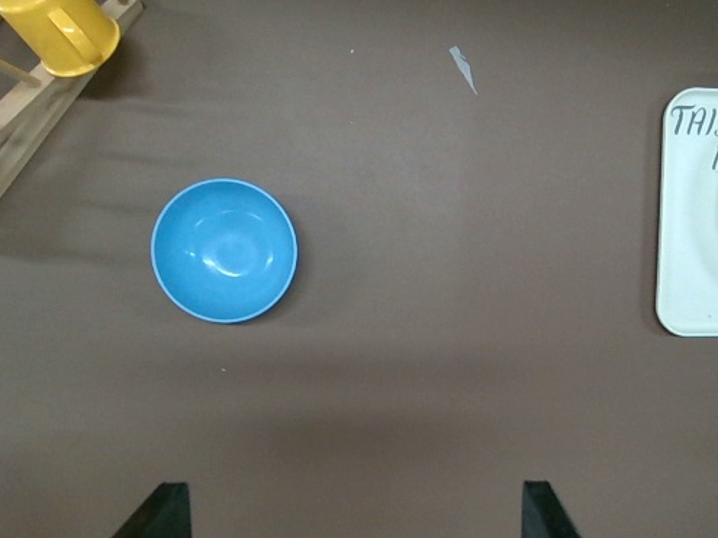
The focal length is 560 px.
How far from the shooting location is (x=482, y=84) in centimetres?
58.0

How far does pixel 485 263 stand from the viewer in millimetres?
587

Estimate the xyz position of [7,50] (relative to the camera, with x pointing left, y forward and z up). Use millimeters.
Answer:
(348, 581, 217)

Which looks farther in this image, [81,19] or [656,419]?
[656,419]

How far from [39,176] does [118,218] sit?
0.087 m

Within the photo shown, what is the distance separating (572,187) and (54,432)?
598mm

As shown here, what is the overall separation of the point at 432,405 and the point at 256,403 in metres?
0.186

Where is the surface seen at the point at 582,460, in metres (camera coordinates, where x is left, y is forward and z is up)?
(-0.245, 0.596, -0.210)

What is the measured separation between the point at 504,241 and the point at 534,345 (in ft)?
0.384

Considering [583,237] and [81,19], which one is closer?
[81,19]

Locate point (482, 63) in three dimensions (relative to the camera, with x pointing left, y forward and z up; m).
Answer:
(-0.129, 0.579, 0.214)

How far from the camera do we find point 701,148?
0.583 metres

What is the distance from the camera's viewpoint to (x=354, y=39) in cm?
57.8

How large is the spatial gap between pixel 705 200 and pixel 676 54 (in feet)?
0.525

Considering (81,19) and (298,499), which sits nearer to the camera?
(81,19)

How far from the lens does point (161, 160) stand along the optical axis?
58.3 cm

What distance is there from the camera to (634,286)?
0.589m

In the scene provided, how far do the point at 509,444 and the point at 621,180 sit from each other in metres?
0.308

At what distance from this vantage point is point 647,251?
58.8cm

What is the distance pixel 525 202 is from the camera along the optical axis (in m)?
0.585

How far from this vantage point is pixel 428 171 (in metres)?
0.583
